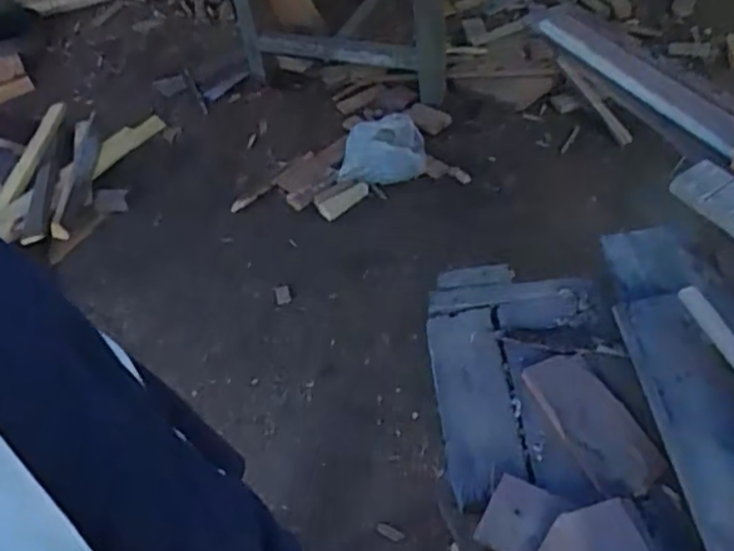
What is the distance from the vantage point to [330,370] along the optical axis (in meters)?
1.42

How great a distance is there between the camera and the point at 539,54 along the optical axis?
2.16 m

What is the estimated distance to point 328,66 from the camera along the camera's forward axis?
2.17 m

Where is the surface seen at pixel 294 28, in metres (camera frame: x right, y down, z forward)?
(-0.197, -0.676, 2.021)

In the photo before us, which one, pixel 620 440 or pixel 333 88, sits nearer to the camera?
pixel 620 440

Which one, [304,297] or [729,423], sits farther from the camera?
[304,297]

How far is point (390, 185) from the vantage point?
174.9cm

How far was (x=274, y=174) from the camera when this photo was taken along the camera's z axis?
1.88m

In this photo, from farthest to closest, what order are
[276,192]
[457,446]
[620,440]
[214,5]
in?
[214,5], [276,192], [457,446], [620,440]

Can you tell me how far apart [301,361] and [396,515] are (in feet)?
1.19

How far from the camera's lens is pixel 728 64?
91.31 inches

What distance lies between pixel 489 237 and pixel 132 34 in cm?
155.3

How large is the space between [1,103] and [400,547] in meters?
1.94

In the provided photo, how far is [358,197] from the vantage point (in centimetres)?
175.0

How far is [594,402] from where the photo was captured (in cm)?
59.0

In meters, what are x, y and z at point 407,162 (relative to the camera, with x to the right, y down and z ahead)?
(0.097, -0.271, 1.775)

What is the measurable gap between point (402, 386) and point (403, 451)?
0.13 m

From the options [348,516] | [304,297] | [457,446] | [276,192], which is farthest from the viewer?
[276,192]

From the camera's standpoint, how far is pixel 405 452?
4.217 feet

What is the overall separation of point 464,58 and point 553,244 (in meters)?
1.08

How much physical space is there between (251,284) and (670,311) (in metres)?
1.17

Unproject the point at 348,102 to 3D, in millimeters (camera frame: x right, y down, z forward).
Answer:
(-57, -540, 2308)

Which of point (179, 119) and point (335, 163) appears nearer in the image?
point (335, 163)
